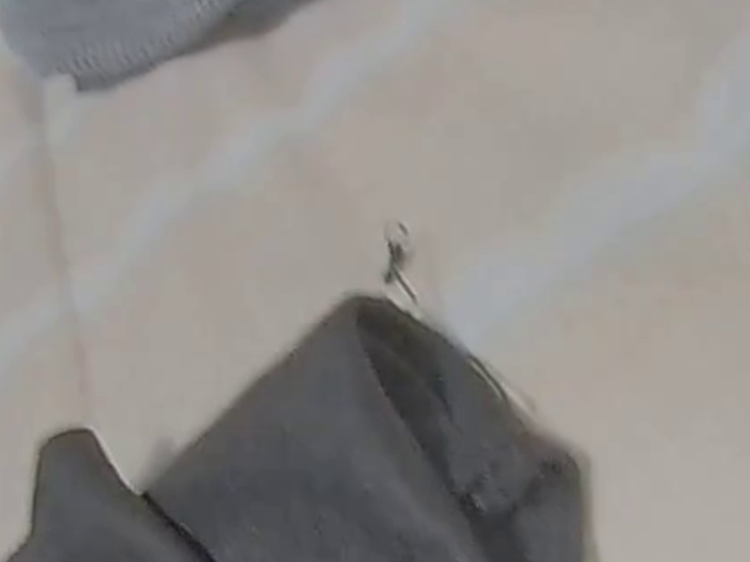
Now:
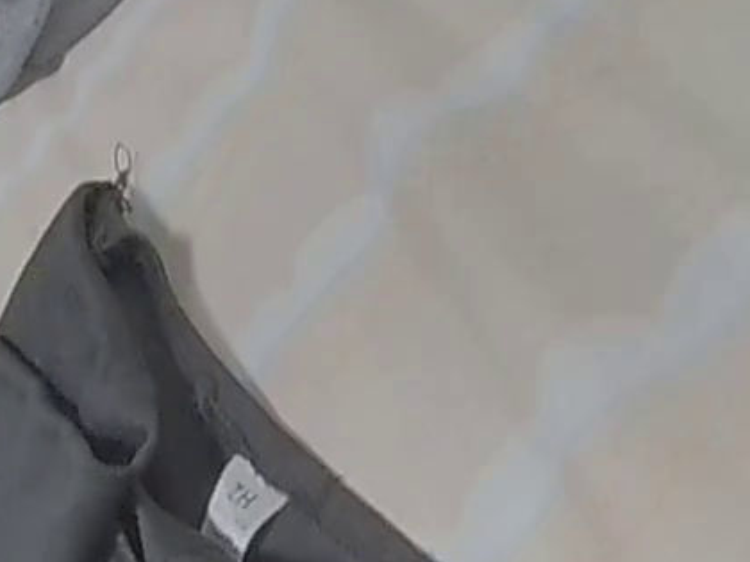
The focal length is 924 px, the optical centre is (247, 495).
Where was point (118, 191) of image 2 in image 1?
[420, 325]
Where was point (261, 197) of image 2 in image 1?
[734, 426]
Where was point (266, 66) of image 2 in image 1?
[737, 167]
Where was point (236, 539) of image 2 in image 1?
out of view
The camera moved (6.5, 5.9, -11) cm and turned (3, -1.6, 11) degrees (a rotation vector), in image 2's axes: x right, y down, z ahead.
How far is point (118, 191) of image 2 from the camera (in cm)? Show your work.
In image 1: (420, 325)
Lens distortion: too large to triangulate
Depth by eye ≈ 26.4 cm
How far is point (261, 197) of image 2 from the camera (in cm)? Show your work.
In image 1: (734, 426)
Lens distortion: too large to triangulate
Depth by eye ≈ 22.9 cm
